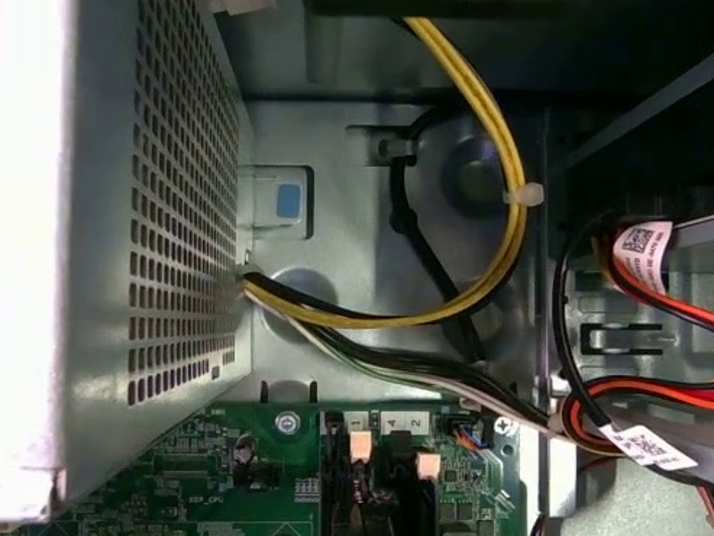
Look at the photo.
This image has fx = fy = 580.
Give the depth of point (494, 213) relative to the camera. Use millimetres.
approx. 213 millimeters
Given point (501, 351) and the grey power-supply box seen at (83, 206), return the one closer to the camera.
the grey power-supply box seen at (83, 206)
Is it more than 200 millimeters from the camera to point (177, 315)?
no
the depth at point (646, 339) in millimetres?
approx. 206 millimeters
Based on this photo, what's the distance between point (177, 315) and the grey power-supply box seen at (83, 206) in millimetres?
approx. 43 millimeters
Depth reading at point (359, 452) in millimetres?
approx. 185 millimeters
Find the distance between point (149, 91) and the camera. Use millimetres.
approx. 81 millimeters
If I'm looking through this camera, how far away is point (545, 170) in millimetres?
approx. 211 millimeters
